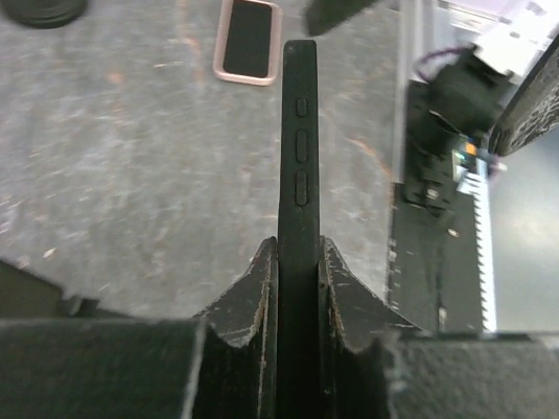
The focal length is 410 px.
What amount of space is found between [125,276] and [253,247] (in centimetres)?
13.1

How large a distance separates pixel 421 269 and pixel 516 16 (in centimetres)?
28.3

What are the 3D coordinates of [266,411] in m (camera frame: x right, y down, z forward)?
(-0.002, 0.038, 0.077)

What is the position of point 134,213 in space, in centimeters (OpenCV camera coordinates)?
(-15.5, 0.4, 44.9)

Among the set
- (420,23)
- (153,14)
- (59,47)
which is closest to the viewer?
(59,47)

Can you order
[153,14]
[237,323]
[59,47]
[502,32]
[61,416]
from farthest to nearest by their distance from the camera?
[153,14] → [59,47] → [502,32] → [237,323] → [61,416]

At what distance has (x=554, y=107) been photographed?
0.105m

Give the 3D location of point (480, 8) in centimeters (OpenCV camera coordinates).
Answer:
(34.5, -34.6, 66.8)

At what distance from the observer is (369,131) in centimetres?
53.9

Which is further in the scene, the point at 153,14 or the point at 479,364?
the point at 153,14

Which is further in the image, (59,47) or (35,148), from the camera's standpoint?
(59,47)

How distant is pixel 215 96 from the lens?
0.528 meters

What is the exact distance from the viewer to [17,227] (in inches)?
16.79

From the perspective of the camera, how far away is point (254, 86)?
21.42 inches

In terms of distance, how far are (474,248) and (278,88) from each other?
325 mm

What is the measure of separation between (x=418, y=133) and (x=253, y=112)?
213 millimetres

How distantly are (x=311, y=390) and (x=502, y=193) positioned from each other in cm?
51.7

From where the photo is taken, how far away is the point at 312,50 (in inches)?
5.54

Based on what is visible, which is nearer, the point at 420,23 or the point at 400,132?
the point at 400,132

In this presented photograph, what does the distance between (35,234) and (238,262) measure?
0.673ft

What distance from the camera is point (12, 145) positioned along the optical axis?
1.514 feet

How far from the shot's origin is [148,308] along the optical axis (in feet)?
1.349

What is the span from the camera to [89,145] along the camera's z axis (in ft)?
1.557
